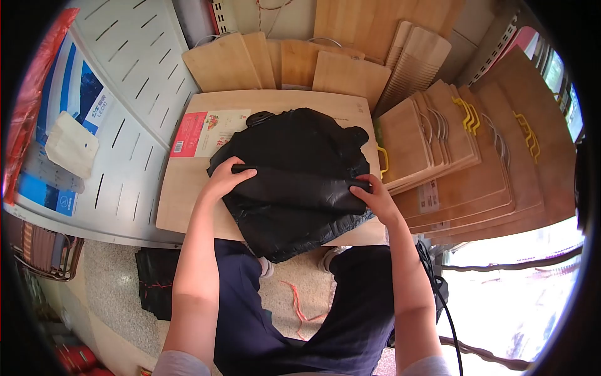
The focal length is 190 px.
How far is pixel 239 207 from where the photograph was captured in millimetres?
463

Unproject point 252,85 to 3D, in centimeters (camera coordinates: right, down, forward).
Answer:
(-17.5, -40.2, 67.2)

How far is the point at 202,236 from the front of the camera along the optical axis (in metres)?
0.330

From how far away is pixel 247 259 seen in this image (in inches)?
18.30

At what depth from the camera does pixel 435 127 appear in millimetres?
451

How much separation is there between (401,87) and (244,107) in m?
0.593

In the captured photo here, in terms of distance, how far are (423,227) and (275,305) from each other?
0.693 meters

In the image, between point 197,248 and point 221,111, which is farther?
point 221,111

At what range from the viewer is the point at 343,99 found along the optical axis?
0.610m

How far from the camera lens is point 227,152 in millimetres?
520

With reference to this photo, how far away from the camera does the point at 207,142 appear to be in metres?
0.550

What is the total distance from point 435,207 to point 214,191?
0.658m

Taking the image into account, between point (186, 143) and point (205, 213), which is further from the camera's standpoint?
point (186, 143)

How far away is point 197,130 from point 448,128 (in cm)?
80.3

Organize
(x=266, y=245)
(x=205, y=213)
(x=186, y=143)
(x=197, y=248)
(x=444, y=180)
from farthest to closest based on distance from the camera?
(x=444, y=180) → (x=186, y=143) → (x=266, y=245) → (x=205, y=213) → (x=197, y=248)

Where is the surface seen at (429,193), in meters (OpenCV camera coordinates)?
(0.457, 0.022, 0.547)

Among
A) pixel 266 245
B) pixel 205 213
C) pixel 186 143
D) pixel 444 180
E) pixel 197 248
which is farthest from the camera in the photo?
pixel 444 180

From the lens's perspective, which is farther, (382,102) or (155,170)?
(382,102)

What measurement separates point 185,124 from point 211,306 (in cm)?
57.6

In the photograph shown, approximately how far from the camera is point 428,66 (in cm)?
45.1

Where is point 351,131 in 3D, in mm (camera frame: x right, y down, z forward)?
(163, -164, 542)

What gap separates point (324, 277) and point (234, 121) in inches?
28.89

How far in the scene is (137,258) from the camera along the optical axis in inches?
28.27
